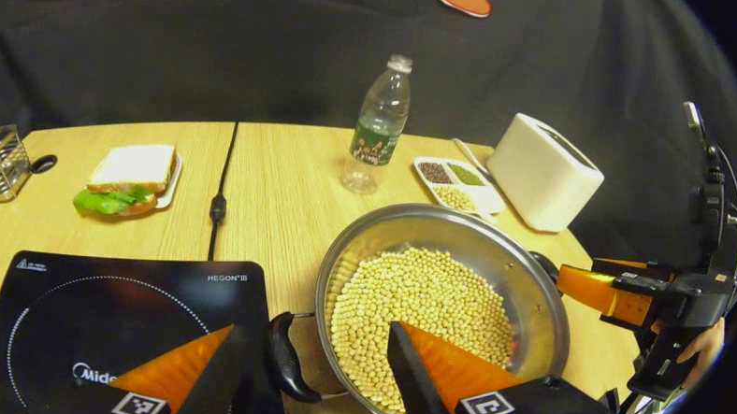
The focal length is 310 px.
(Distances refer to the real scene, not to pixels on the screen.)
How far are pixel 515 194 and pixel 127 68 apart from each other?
2.444 feet

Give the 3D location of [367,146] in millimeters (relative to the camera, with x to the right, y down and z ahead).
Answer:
(0, -80, 344)

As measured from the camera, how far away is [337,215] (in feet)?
1.118

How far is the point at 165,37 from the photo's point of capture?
33.9cm

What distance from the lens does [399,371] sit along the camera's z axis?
11.5 cm

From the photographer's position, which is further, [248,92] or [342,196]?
[248,92]

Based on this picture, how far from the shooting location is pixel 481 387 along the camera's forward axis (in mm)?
83

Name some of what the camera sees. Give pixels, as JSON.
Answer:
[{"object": "flat black glass induction cooktop", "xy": [108, 313]}]

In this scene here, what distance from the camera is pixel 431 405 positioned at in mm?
76

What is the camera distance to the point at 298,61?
0.471 meters

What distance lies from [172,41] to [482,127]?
74.8 centimetres

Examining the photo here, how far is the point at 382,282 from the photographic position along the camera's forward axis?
0.919ft

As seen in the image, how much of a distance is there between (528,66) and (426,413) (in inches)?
32.33

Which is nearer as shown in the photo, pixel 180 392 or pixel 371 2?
pixel 180 392

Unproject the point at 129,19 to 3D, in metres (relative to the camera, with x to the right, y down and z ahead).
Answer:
(-0.374, -0.366, 0.278)

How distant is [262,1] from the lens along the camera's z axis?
35.5 centimetres

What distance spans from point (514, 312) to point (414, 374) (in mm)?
231

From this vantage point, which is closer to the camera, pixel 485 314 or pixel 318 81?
pixel 485 314
